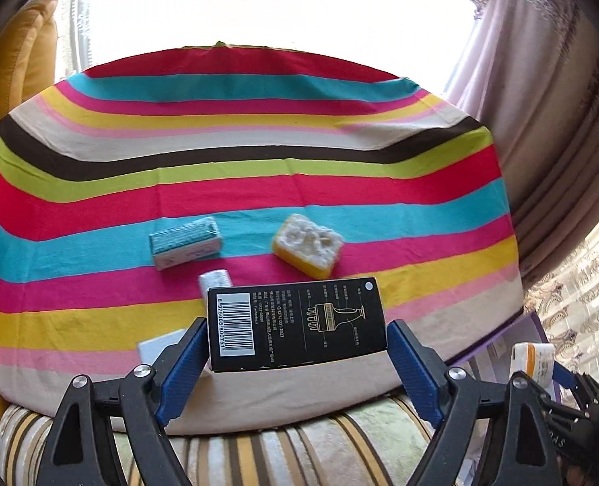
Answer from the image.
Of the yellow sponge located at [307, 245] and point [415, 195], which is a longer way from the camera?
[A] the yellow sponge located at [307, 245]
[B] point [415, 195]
B
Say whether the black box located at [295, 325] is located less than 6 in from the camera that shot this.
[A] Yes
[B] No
A
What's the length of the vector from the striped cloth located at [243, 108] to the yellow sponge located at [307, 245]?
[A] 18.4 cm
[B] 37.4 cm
B
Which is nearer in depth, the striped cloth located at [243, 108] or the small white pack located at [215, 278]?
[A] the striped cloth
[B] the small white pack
B
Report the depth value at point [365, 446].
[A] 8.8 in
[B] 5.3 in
B
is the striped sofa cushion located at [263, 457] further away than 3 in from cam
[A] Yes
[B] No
A
